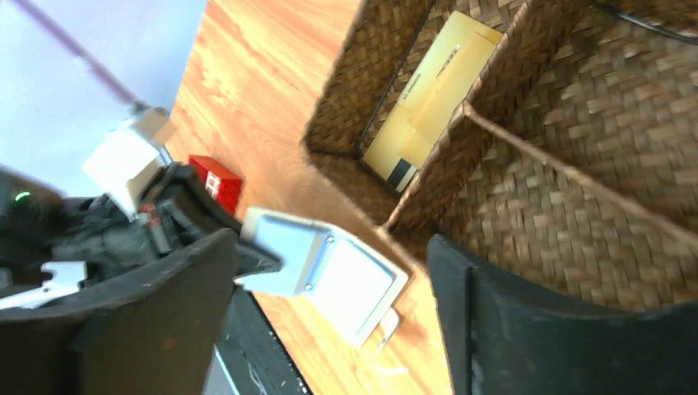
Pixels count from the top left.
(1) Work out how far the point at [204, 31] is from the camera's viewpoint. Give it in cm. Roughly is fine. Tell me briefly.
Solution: Roughly 55 centimetres from the viewpoint.
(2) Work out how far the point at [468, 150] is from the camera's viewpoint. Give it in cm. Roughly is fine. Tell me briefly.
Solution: Looks like 25 centimetres.
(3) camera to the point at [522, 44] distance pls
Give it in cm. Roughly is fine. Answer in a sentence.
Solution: The camera is 20 centimetres from the point at [522, 44].
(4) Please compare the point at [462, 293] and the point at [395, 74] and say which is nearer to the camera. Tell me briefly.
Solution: The point at [462, 293].
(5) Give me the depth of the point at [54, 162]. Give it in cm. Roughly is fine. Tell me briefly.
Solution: Roughly 62 centimetres.
